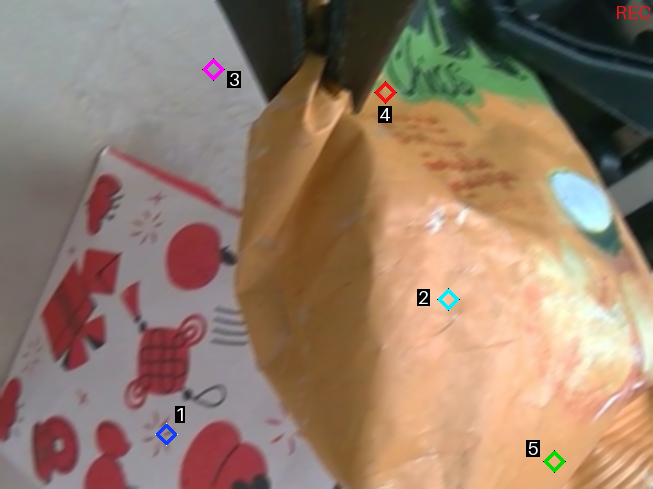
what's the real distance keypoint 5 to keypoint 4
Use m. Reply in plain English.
About 0.075 m, straight-line.

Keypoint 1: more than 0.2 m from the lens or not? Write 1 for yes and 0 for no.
1

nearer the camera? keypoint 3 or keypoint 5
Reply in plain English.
Keypoint 5 is closest.

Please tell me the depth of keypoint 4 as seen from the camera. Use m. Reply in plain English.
Somewhere near 0.118 m.

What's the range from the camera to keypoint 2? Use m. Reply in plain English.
That's 0.094 m.

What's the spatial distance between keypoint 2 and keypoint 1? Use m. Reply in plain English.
~0.249 m

